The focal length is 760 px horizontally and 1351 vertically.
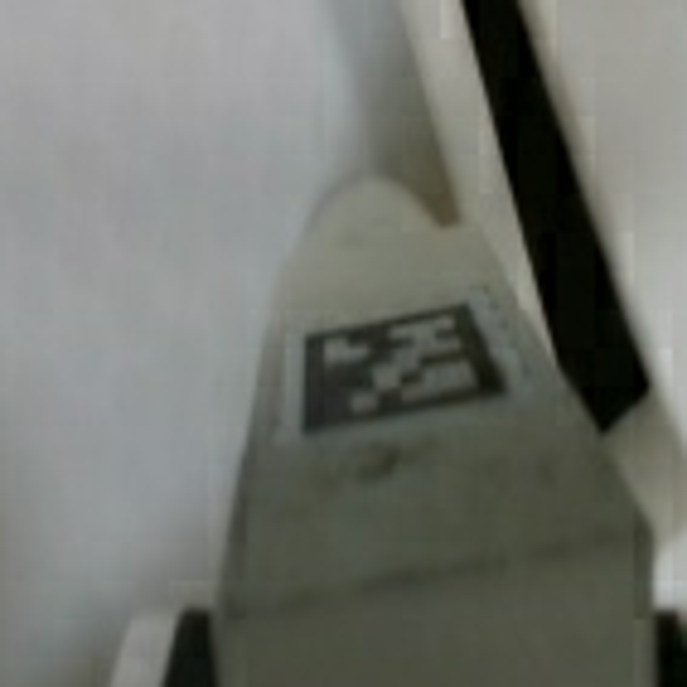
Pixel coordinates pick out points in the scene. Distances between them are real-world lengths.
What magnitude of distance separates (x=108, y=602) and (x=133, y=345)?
28 mm

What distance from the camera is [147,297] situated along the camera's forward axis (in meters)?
0.15

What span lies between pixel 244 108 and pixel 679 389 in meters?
0.08

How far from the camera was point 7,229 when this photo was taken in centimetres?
14.7

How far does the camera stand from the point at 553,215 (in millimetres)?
132

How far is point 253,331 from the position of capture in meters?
0.14

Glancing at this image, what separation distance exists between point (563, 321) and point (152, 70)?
79 millimetres

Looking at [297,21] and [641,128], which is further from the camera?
[297,21]

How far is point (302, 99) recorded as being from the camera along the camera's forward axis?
134 mm

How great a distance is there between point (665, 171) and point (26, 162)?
0.368 feet

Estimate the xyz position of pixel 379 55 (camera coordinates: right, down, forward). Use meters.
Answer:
(0.006, -0.029, 0.134)

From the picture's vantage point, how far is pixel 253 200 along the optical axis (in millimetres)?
138

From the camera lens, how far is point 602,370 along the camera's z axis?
0.444ft

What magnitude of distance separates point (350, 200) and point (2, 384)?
73 mm

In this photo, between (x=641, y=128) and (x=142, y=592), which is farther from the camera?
(x=142, y=592)

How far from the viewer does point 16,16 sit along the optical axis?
140 mm

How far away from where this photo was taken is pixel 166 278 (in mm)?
146

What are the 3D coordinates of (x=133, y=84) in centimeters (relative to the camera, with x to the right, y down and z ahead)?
(-3.9, -2.7, 14.1)

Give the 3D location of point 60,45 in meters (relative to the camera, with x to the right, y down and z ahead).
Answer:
(-0.052, -0.031, 0.141)

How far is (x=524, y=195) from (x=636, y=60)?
1.09 inches
